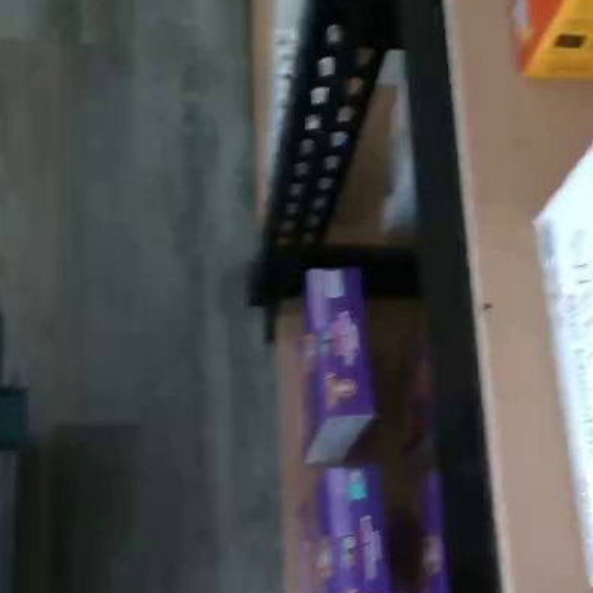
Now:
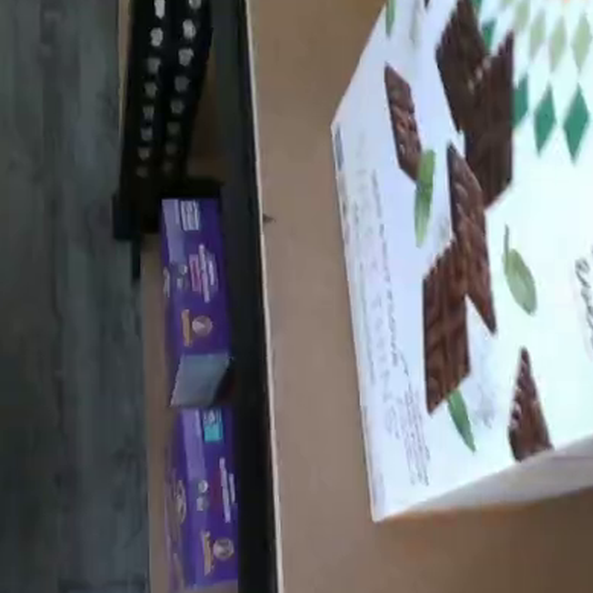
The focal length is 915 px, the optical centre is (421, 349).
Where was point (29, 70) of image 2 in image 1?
[173, 149]
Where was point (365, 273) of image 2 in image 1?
[582, 357]
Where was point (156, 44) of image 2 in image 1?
[310, 128]
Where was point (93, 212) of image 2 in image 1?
[230, 280]
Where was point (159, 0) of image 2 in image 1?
[321, 89]
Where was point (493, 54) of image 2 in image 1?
out of view
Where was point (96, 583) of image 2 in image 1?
out of view
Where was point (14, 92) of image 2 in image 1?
[160, 169]
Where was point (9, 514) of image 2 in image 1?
[154, 566]
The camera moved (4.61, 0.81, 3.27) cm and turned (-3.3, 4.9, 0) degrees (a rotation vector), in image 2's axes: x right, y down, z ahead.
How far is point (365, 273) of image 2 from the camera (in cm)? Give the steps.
In image 1: (582, 357)
Lens distortion: small
With the camera's turn undone = (582, 357) rotated by (3.3, -4.9, 0) degrees = (502, 304)
Parallax in x = 502 - 365 = 137 px
Pixels from centre = 502 - 421 = 81 px
Depth = (focal length * move right - pixels from centre * move ahead) / parallax = (915 * 4.61 - 81 * 3.27) / 137 = (4218.15 - 264.87) / 137 = 3953.28 / 137 = 28.9 cm
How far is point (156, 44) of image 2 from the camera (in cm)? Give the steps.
In image 1: (310, 128)
Lens distortion: small
With the camera's turn undone = (310, 128) rotated by (3.3, -4.9, 0) degrees = (227, 68)
Parallax in x = 227 - 156 = 71 px
Pixels from centre = 227 - 421 = -194 px
Depth = (focal length * move right - pixels from centre * move ahead) / parallax = (915 * 4.61 - (-194) * 3.27) / 71 = (4218.15 - (-634.38)) / 71 = 4852.53 / 71 = 68.3 cm
